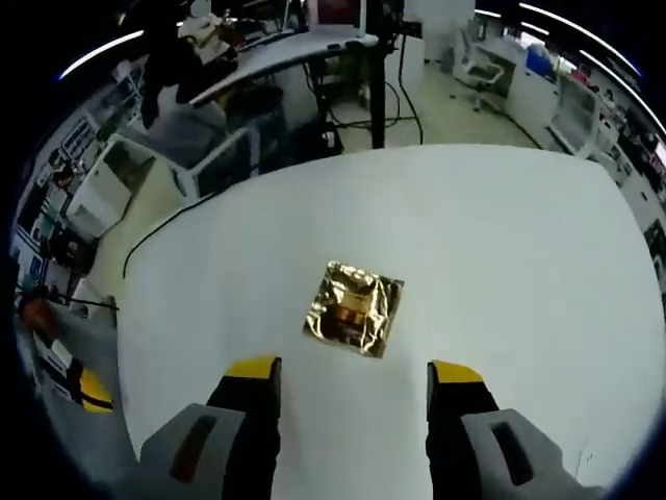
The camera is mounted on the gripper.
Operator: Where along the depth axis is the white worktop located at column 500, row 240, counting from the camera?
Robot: 17.8 centimetres
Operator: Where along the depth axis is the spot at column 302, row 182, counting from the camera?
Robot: 22.8 centimetres
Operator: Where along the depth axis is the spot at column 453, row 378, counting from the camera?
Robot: 7.5 centimetres
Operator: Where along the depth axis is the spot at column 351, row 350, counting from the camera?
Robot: 15.0 centimetres
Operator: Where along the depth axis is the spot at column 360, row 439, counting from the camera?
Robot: 12.0 centimetres
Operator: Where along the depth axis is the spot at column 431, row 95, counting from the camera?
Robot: 169.7 centimetres
